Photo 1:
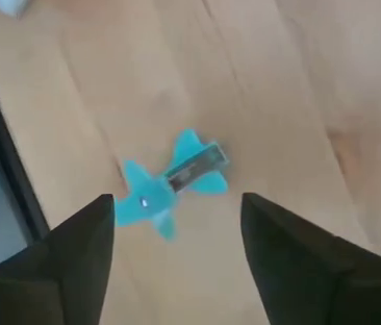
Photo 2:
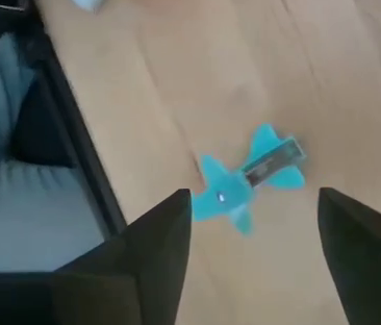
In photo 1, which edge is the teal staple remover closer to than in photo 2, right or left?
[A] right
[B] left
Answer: [B]
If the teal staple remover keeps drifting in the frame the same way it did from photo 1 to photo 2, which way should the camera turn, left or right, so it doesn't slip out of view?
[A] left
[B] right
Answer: [B]
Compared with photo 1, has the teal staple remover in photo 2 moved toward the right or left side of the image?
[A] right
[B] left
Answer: [A]
